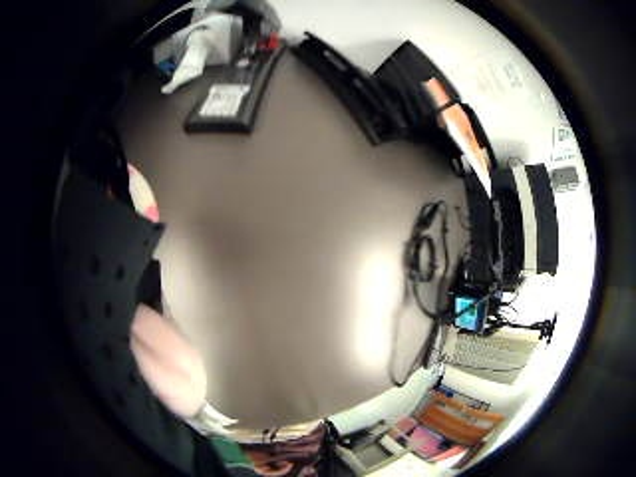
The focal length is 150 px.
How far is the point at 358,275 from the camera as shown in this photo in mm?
185

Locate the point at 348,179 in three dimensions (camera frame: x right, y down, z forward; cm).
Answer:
(3.4, -6.5, 18.9)

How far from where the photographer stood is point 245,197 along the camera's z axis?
13.9 cm

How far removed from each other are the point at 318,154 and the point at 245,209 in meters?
0.110

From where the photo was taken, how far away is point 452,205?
30.8cm

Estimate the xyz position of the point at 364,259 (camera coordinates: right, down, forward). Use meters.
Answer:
(0.055, 0.038, 0.190)

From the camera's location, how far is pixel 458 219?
1.045 ft

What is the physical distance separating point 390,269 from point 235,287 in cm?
20.2

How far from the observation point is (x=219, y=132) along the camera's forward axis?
0.412ft

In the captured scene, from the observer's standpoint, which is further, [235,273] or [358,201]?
[358,201]

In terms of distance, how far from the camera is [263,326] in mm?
135

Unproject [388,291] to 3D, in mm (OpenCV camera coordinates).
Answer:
(98, 92, 204)

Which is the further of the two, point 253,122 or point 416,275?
point 416,275

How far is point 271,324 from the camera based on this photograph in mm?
139

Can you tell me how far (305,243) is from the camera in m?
0.161

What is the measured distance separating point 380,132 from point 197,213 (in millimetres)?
263

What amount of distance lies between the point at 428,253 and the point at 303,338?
0.854 ft

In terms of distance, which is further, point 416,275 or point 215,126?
point 416,275

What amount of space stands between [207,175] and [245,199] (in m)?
0.050

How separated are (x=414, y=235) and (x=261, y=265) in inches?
9.34

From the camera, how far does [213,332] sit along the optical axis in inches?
4.46
